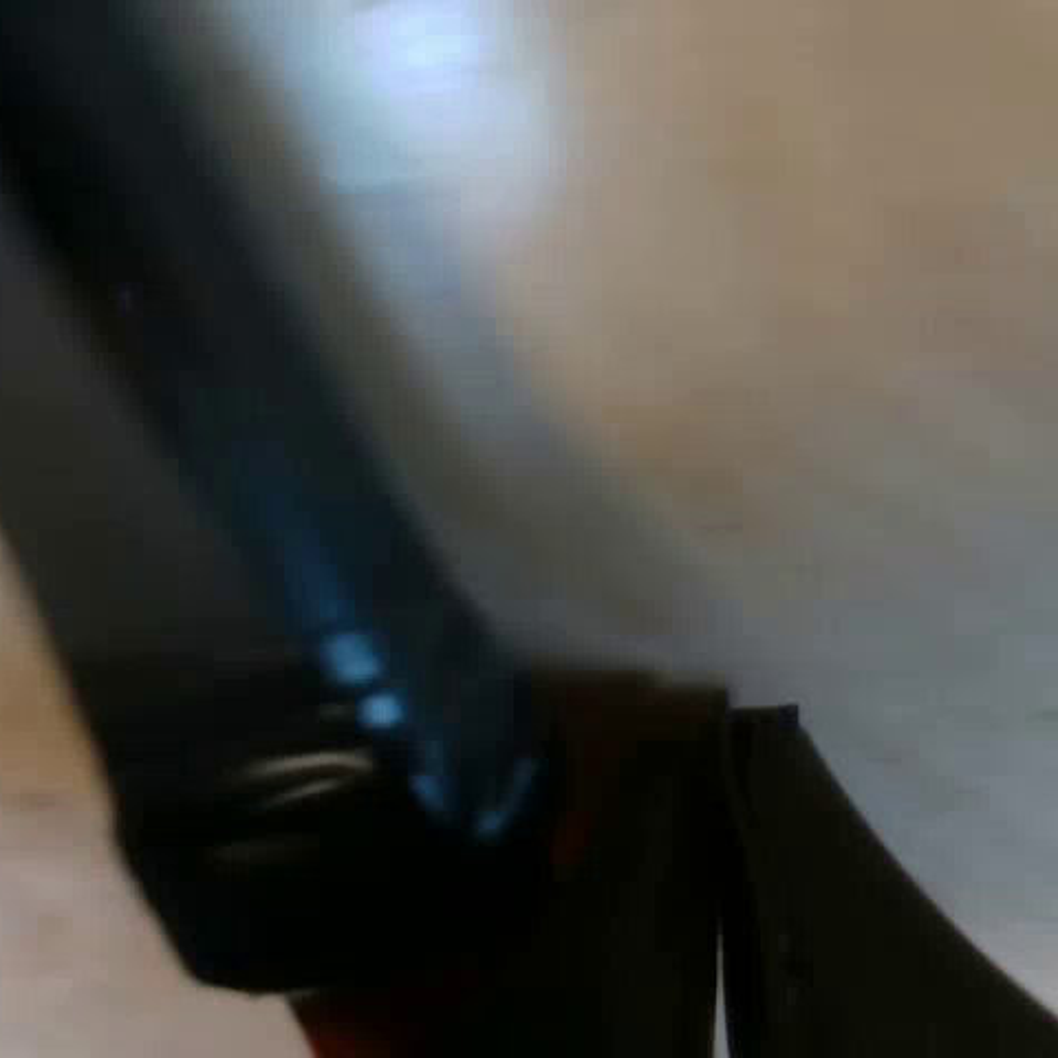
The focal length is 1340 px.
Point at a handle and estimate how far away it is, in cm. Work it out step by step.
Pixel: (232, 552)
Edge pixels: (10, 554), (347, 412)
Span in pixels = √((347 - 10)² + (554 - 412)²) = 366 px
Physical span ≈ 2.5 cm
Depth = focal length · physical span / span in pixels = 1340 · 2.5 / 366 = 9.2 cm
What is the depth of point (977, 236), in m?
0.100
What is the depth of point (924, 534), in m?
0.112
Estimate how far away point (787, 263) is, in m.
0.101
